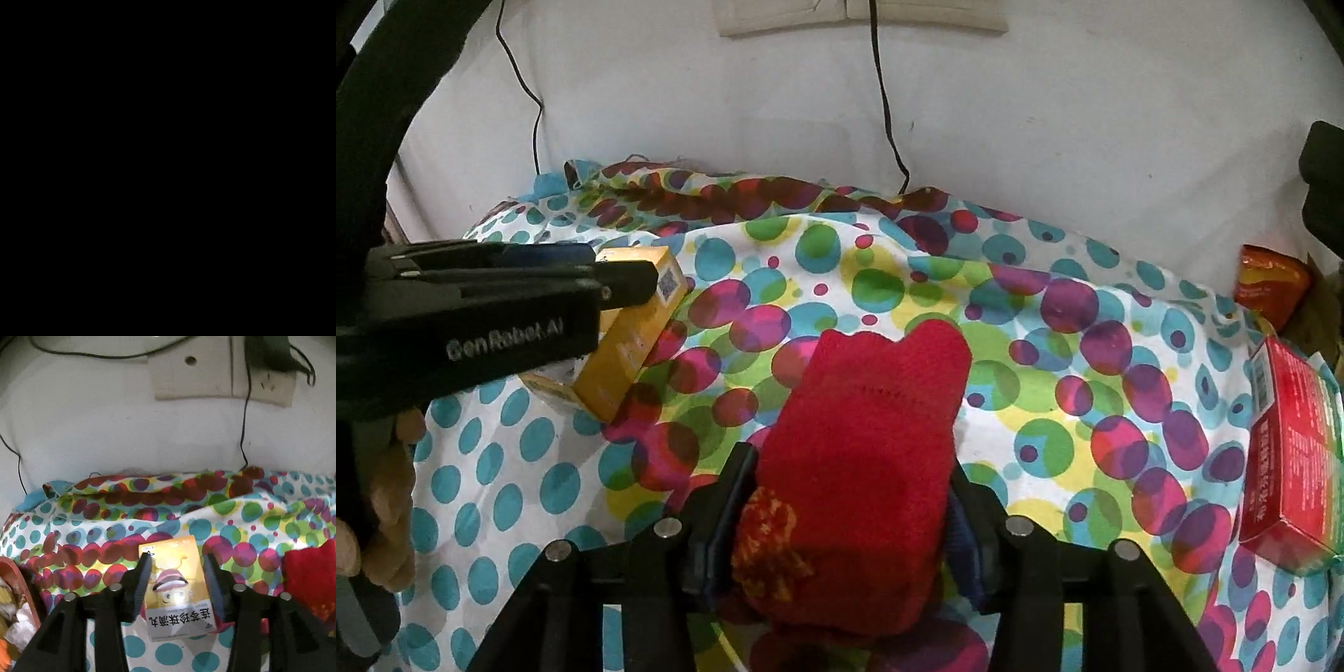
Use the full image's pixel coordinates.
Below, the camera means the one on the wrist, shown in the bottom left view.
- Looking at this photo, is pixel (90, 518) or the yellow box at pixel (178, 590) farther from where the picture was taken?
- It would be pixel (90, 518).
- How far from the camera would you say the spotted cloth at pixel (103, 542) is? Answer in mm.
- 174 mm from the camera.
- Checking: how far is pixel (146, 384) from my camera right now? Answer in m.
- 0.133 m.
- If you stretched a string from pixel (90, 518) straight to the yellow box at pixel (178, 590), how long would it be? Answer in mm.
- Close to 160 mm.
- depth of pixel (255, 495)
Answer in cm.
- 15.6 cm from the camera.
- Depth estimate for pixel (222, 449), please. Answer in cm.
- The camera is 19.4 cm from pixel (222, 449).
